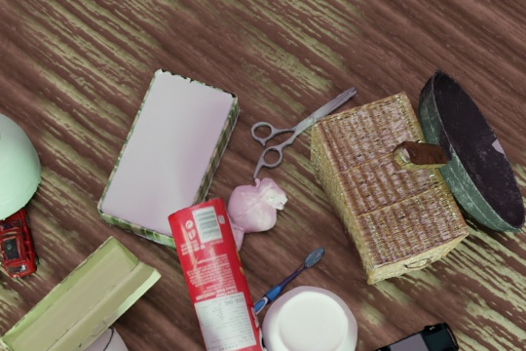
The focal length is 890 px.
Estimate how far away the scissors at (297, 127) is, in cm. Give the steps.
Edges: (253, 179), (354, 87)
Actual size across the view ≈ 17.0 cm
Apparent size = sqrt((354 - 253)^2 + (179 - 87)^2) = 137 px
Distance = focal length * actual size / apparent size = 890 * 17.0 / 137 = 110.4 cm
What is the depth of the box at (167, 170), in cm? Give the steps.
Edges: (199, 81), (135, 234)
Actual size across the view ≈ 20.3 cm
Apparent size = sqrt((199 - 135)^2 + (234 - 81)^2) = 166 px
Distance = focal length * actual size / apparent size = 890 * 20.3 / 166 = 108.8 cm
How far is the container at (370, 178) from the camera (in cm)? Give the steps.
Edges: (348, 109), (422, 268)
Actual size across the view ≈ 20.5 cm
Apparent size = sqrt((422 - 348)^2 + (268 - 109)^2) = 175 px
Distance = focal length * actual size / apparent size = 890 * 20.5 / 175 = 104.3 cm
